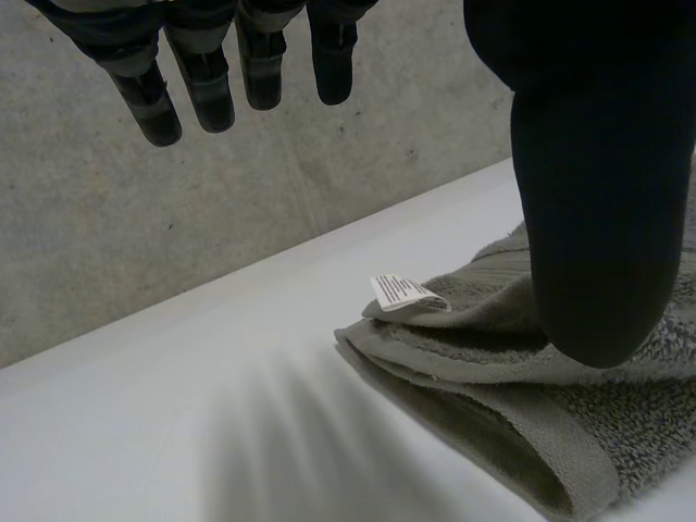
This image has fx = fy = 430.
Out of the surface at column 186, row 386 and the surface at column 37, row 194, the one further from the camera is the surface at column 37, row 194.
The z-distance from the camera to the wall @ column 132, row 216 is 61.5 centimeters.
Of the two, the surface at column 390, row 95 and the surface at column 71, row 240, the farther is the surface at column 390, row 95.
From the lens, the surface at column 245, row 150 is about 65.7 centimeters away.
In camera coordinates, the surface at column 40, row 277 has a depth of 58.7 centimeters.
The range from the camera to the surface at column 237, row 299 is 53.6 centimeters.
